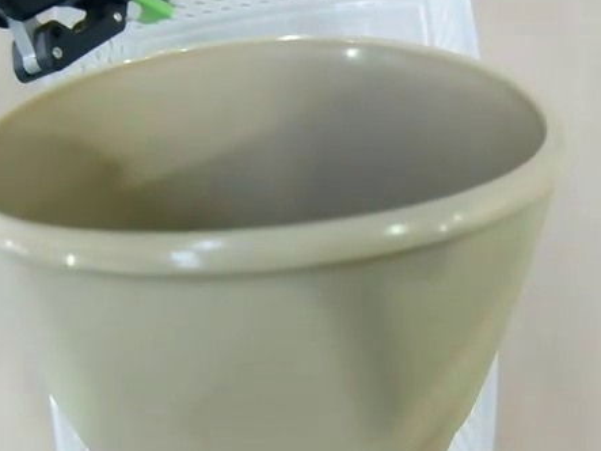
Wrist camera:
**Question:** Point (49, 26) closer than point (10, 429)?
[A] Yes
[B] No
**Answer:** [A] Yes

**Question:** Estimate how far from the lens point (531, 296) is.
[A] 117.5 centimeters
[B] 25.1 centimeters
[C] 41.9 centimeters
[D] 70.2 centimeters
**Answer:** [B] 25.1 centimeters

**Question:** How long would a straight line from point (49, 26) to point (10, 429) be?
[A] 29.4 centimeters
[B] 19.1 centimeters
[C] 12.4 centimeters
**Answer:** [A] 29.4 centimeters

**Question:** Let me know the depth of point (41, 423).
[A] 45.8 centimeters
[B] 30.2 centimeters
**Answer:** [B] 30.2 centimeters

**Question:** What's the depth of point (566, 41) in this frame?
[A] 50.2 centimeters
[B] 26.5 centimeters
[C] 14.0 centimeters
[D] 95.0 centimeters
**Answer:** [B] 26.5 centimeters

